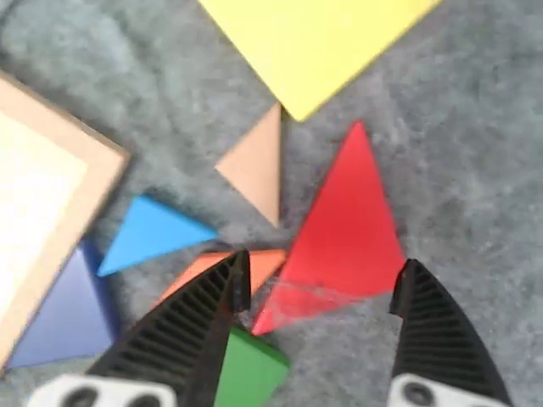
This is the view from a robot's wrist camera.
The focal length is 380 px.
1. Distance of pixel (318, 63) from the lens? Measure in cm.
Depth: 13.9 cm.
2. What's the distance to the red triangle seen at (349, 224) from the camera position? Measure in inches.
Approximately 6.1 in.
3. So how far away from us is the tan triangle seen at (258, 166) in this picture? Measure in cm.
14.8 cm from the camera.
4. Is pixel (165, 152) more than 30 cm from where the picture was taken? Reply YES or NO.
NO
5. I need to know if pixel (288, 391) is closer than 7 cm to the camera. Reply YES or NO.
NO
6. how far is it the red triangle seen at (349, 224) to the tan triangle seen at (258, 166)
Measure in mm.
approx 44 mm
